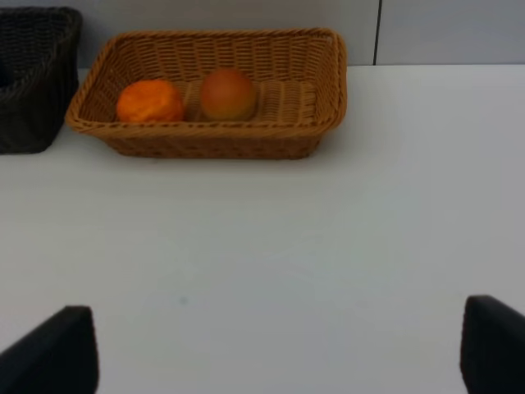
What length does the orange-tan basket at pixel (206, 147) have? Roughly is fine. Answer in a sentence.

The true length of the orange-tan basket at pixel (206, 147), not its pixel size, is 293 millimetres.

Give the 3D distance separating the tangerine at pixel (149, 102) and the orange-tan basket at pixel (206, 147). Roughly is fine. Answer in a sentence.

The tangerine at pixel (149, 102) and the orange-tan basket at pixel (206, 147) sit about 77 millimetres from each other.

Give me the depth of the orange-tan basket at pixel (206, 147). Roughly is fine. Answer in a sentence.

The depth at the orange-tan basket at pixel (206, 147) is 536 millimetres.

